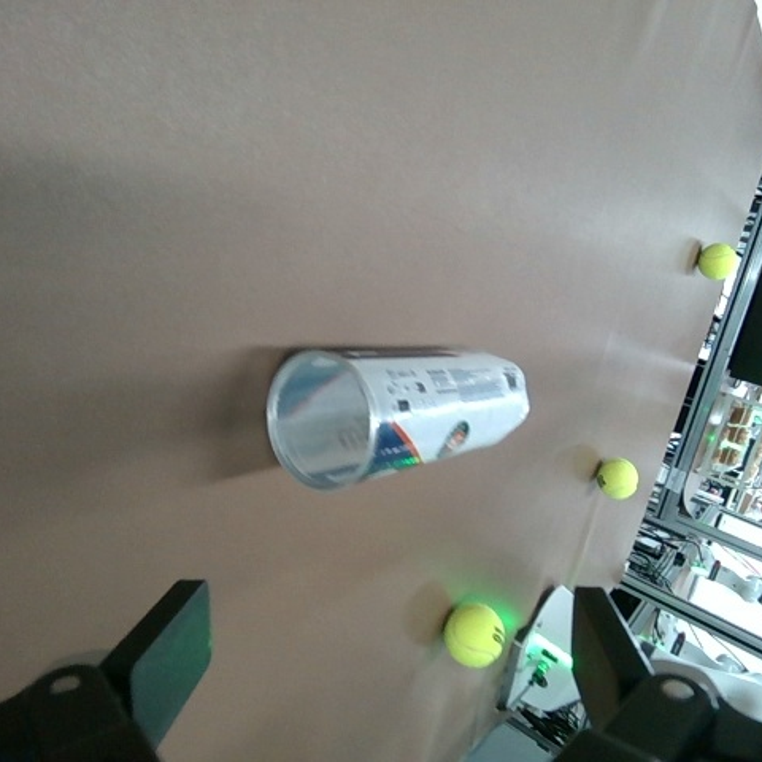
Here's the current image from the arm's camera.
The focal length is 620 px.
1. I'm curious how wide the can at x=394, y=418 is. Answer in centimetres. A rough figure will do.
I'd put it at 7cm.
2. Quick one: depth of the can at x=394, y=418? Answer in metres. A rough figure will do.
About 0.35m.
